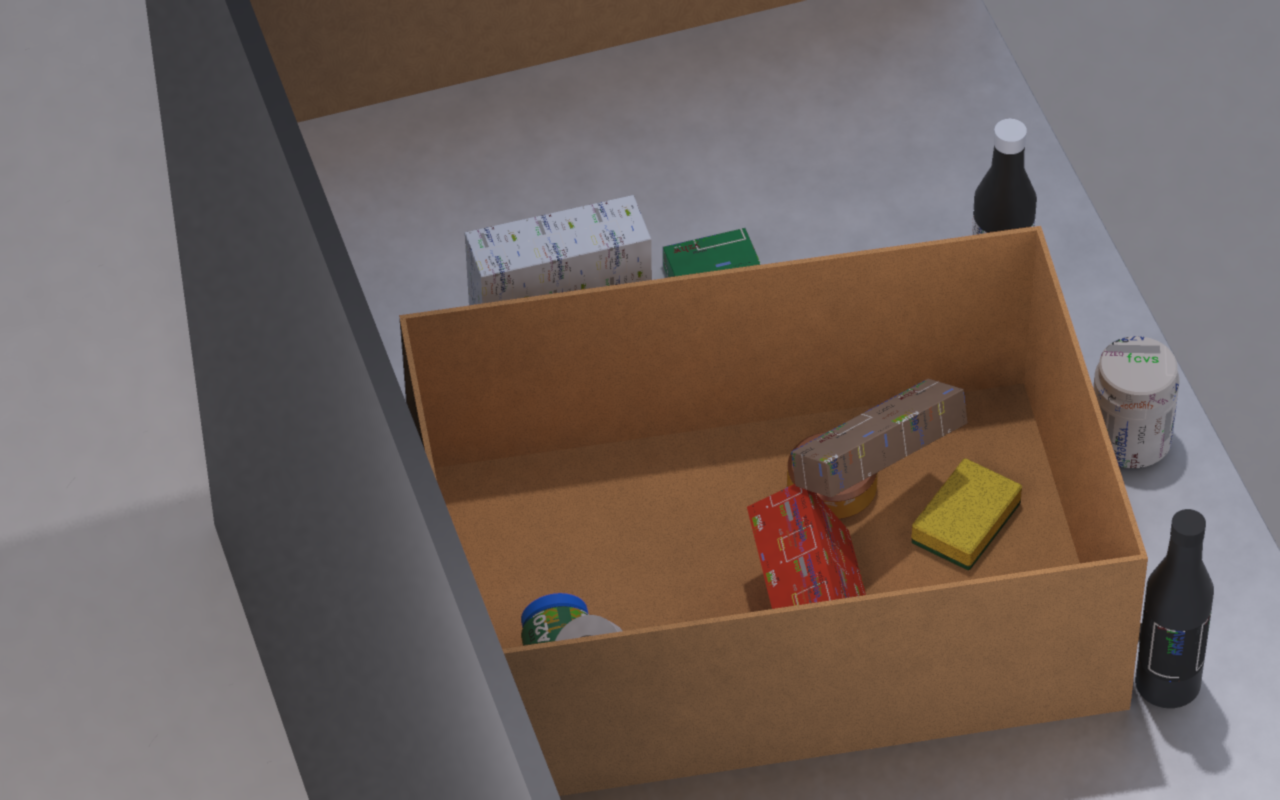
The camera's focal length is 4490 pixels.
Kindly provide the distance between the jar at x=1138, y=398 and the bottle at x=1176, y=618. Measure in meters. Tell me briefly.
It's about 0.28m.
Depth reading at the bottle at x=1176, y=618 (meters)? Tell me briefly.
The depth is 3.96m.
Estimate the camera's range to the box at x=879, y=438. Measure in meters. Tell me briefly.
Close to 4.08m.
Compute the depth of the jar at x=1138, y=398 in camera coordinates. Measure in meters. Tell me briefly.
Close to 4.17m.
